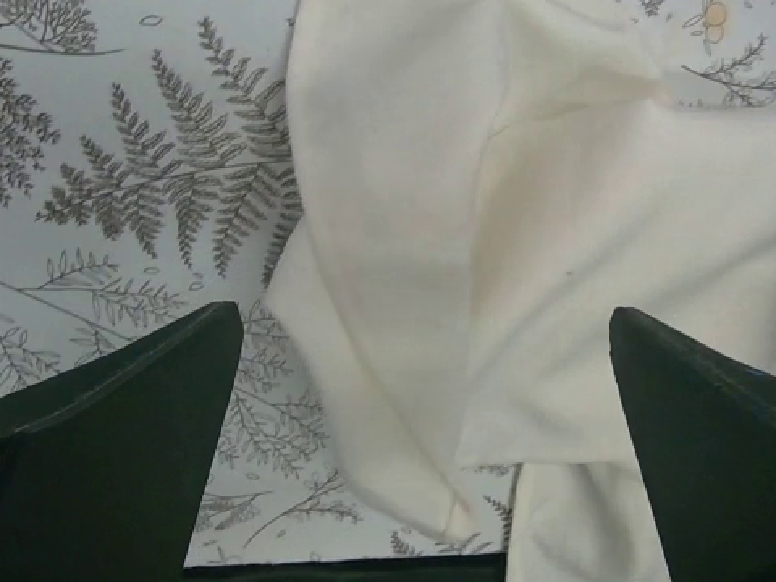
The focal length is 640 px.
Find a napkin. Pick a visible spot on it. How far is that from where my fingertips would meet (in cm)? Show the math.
Where the fingertips would meet: pixel (422, 322), depth: about 14.9 cm
Napkin: pixel (508, 181), depth: about 23.2 cm
Ahead = object depth - fingertip depth = 23.2 - 14.9 = 8.3 cm
Right of the fingertips: about 3.0 cm
Down from the fingertips: about -4.1 cm
Total distance = sqrt(ahead^2 + right^2 + down^2) = sqrt(8.3^2 + 3.0^2 + (-4.1)^2) = 9.7 cm
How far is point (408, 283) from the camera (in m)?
0.19
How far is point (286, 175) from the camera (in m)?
0.24
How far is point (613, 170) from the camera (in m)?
0.21
